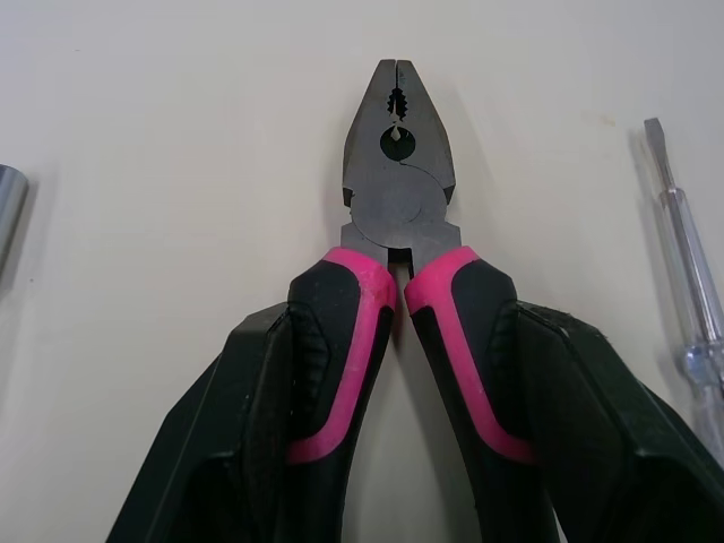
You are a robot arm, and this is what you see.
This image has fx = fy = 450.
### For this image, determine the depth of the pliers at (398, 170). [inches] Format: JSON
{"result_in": 4}

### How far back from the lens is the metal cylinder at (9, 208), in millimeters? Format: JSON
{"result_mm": 113}

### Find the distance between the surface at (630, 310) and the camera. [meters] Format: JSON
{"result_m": 0.11}

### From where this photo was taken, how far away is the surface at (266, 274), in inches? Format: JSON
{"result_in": 4}

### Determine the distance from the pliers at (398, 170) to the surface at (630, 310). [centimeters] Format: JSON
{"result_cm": 6}

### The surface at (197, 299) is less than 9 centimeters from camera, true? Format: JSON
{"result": false}

